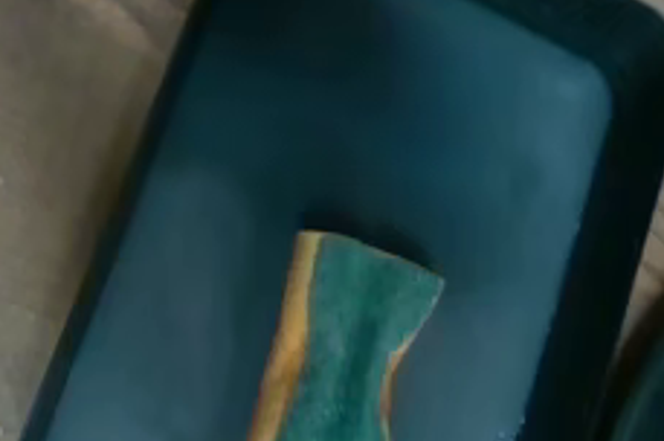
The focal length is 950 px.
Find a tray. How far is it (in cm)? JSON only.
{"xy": [424, 97], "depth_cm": 37.3}
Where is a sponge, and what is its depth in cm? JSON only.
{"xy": [358, 291], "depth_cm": 32.7}
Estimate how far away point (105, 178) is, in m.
0.34
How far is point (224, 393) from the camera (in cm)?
34.2
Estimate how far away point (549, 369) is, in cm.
37.8
